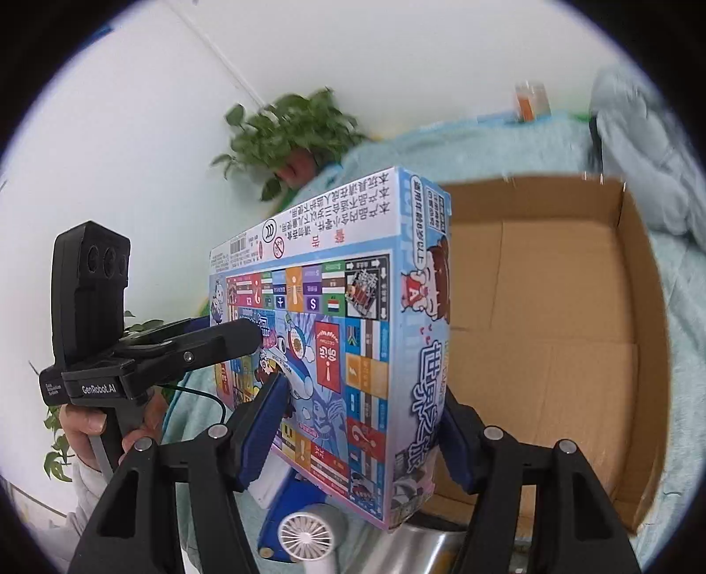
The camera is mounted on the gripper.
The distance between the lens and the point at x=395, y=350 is 3 inches.
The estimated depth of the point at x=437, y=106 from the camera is 28 inches.
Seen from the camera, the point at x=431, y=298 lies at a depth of 3 inches.
